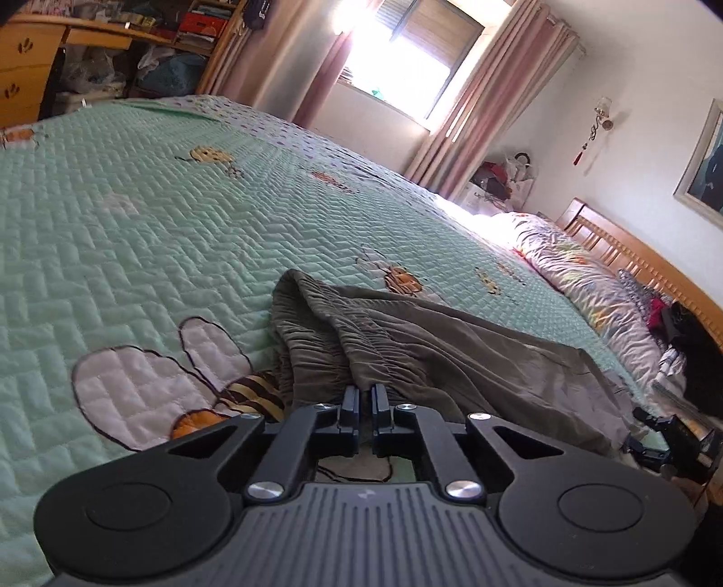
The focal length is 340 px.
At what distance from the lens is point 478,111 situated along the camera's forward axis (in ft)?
7.083

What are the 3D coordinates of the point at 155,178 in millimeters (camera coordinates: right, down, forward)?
(-239, -153, 308)

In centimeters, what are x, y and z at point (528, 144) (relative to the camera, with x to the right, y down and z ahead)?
(140.1, -144.6, 240.3)

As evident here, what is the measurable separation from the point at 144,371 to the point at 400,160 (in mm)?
2578

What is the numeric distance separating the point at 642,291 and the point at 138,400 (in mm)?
1466

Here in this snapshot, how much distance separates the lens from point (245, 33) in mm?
1457

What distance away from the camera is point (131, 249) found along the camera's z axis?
0.669ft

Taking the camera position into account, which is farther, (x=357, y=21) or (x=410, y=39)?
(x=410, y=39)

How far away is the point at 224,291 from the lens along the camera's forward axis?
0.750 ft

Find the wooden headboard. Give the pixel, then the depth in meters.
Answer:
[641, 258], 1.344 meters

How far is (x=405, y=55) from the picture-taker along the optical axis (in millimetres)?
2374

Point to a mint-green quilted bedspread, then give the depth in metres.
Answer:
(136, 216), 0.239 metres

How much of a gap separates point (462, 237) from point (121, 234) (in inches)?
35.93

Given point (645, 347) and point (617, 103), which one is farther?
point (617, 103)

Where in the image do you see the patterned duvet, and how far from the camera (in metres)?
[583,275], 1.167 metres

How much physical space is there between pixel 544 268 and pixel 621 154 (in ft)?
4.380

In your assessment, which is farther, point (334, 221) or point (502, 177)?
point (502, 177)

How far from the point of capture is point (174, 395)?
0.466ft

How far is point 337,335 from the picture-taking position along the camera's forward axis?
0.200 meters

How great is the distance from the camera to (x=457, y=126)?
2.213 metres
